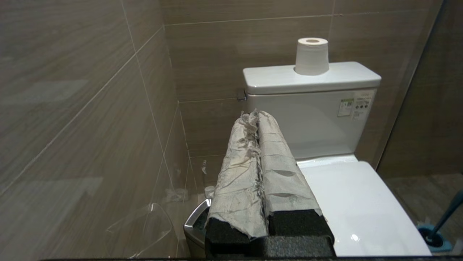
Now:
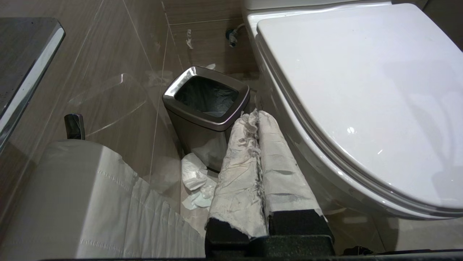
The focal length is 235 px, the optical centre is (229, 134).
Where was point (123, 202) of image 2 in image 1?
out of view
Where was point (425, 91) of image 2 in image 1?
[377, 242]
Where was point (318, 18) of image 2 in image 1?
[300, 174]
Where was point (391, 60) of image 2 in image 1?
[352, 213]
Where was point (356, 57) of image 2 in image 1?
[327, 210]
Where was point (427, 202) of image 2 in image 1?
out of view
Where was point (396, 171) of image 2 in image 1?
out of view
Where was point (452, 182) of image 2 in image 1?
out of view
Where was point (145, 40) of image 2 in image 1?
[173, 181]
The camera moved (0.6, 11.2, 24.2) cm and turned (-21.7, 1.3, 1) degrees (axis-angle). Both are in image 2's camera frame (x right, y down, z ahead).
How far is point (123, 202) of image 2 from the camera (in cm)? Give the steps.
Match in image 1: out of view, so can't triangulate
Estimated depth ~ 23.2 cm
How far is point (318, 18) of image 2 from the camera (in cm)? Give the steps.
Match in image 1: (300, 174)
Lens distortion: small
Without the rotation = (300, 174) rotated by (21.7, -1.3, -1) degrees = (295, 83)
Disparity in y = 83 - 18 = 65 px
Pixels from centre = 83 - 134 = -51 px
Depth = (focal length * move down - pixels from centre * move ahead) / disparity = (235 * 11.2 - (-51) * 24.2) / 65 = (2632 - (-1234.2)) / 65 = 3866.2 / 65 = 59.5 cm
